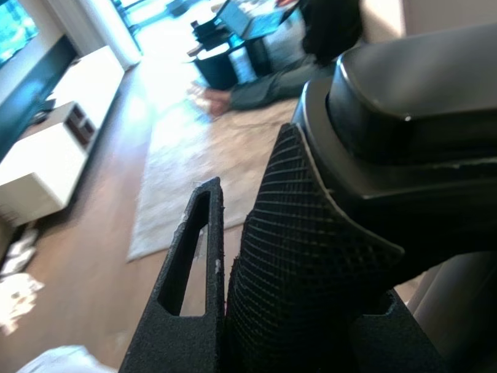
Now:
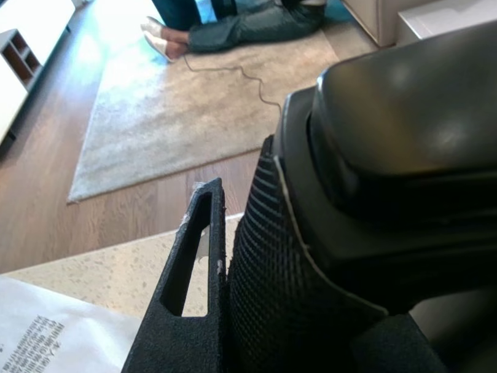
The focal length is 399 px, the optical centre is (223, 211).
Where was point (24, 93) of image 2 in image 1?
[83, 158]
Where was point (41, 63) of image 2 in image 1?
[97, 127]
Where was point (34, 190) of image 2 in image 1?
[97, 248]
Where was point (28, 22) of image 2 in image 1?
[85, 93]
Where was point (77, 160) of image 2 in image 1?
[134, 219]
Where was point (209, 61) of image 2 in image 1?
[250, 118]
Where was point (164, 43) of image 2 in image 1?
[207, 103]
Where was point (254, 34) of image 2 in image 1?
[291, 89]
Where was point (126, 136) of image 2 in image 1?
[178, 194]
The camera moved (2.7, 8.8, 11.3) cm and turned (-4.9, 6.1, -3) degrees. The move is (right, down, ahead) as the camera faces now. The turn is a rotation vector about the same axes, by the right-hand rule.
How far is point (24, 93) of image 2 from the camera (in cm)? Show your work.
Same point in image 1: (83, 158)
Lens distortion: small
Corrected for the turn = (83, 158) rotated by (4.9, -6.1, 3) degrees = (35, 111)
Shift in y = 111 - 93 = 18 px
Pixels from centre = 111 - 211 = -100 px
Depth = (focal length * move down - pixels from centre * move ahead) / shift = (399 * 8.8 - (-100) * 11.3) / 18 = (3511.2 - (-1130)) / 18 = 4641.2 / 18 = 257.8 cm
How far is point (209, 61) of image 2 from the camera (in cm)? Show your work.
Same point in image 1: (250, 118)
Lens distortion: small
Corrected for the turn = (250, 118) rotated by (4.9, -6.1, 3) degrees = (213, 82)
Shift in y = 82 - 61 = 21 px
Pixels from centre = 82 - 211 = -129 px
Depth = (focal length * move down - pixels from centre * move ahead) / shift = (399 * 8.8 - (-129) * 11.3) / 21 = (3511.2 - (-1457.7)) / 21 = 4968.9 / 21 = 236.6 cm
